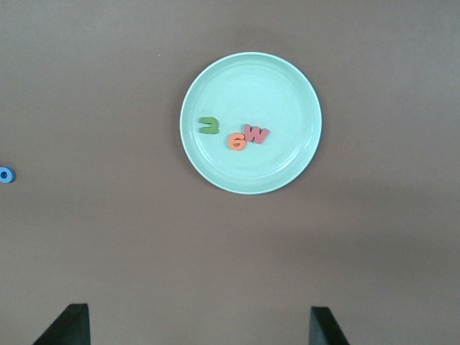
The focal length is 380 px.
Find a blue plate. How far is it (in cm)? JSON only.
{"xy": [252, 88], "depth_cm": 53.7}
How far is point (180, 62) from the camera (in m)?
0.535
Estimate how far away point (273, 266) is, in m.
0.611
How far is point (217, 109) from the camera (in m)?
0.546
